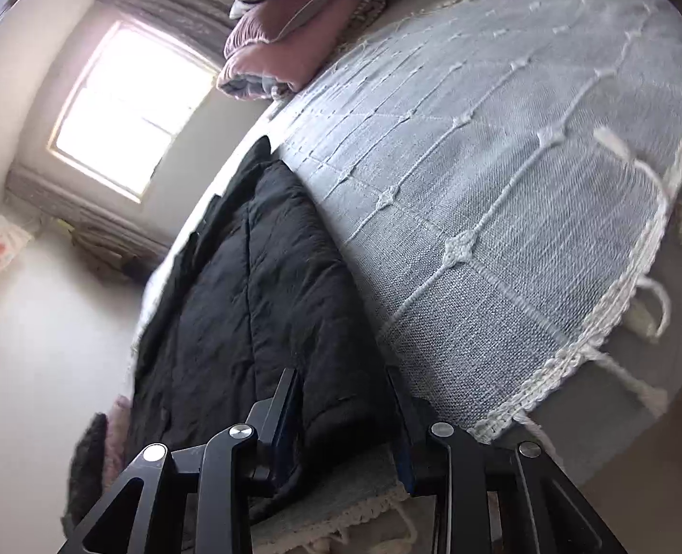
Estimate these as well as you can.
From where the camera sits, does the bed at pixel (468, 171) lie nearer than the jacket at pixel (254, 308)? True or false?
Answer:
True
